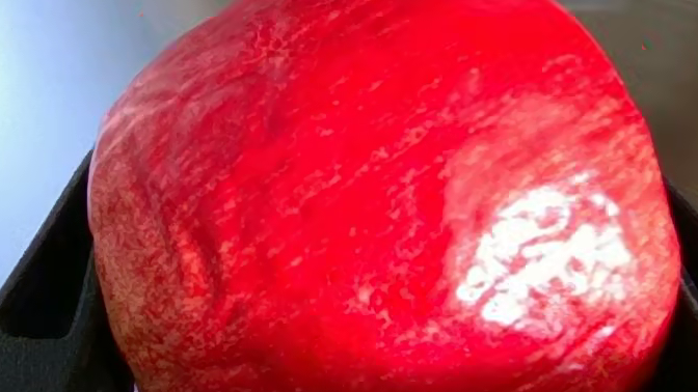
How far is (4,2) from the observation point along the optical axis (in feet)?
2.20

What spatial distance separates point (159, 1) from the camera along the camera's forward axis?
0.85 m

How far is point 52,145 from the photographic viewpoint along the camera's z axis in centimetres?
81.9

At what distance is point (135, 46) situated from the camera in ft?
2.76

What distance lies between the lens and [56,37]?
2.436 ft
